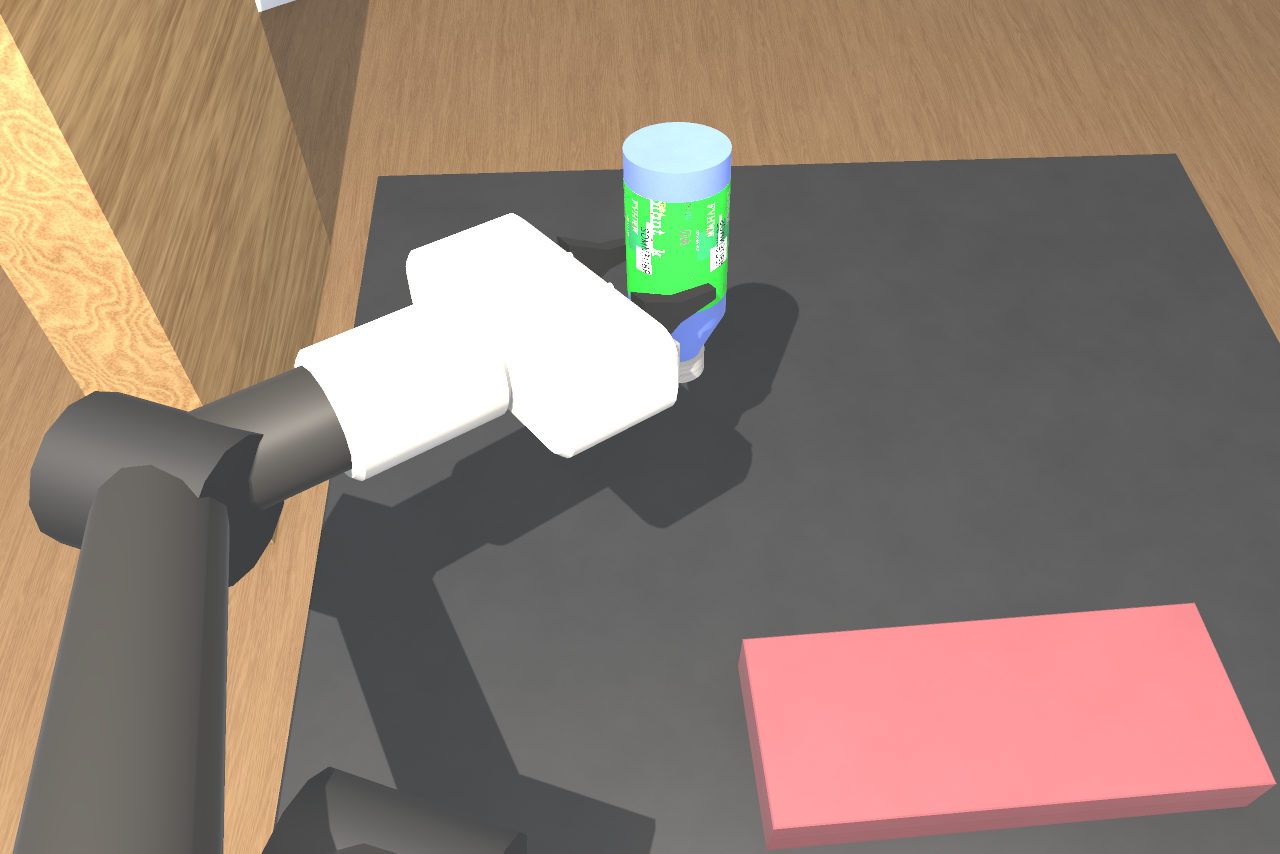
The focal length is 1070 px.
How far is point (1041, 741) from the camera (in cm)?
54.7
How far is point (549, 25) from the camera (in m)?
2.31
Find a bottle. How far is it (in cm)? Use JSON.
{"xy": [679, 223], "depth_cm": 50.4}
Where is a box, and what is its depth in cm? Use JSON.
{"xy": [993, 725], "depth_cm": 55.2}
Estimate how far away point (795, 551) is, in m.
0.66
